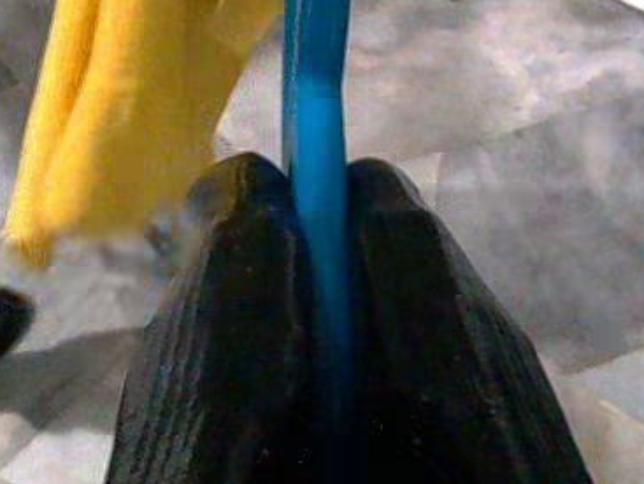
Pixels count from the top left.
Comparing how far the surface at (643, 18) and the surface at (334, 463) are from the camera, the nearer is the surface at (334, 463).
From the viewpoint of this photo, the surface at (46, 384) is 28.0 inches away.
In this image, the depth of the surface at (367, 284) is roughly 2.8 inches.
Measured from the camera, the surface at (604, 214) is 34.4 inches away.
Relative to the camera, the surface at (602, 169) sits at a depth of 35.3 inches.
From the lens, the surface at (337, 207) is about 3.1 inches away.
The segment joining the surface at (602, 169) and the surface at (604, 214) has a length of 2.4 inches.
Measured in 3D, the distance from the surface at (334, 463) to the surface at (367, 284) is 0.7 inches.
